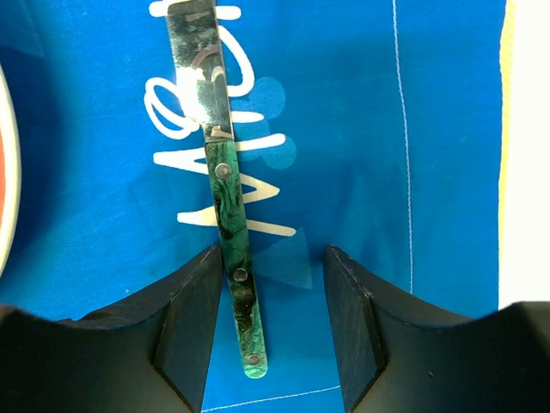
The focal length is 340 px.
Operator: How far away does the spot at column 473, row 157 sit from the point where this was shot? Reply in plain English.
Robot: Relative to the camera, the spot at column 473, row 157 sits at a depth of 143 mm.
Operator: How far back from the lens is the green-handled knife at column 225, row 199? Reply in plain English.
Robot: Measured from the camera, the green-handled knife at column 225, row 199 is 137 mm away.
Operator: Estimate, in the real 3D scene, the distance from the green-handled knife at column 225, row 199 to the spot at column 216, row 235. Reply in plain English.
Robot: Measured point to point, the green-handled knife at column 225, row 199 and the spot at column 216, row 235 are 18 mm apart.
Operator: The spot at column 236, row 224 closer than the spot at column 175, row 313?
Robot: nope
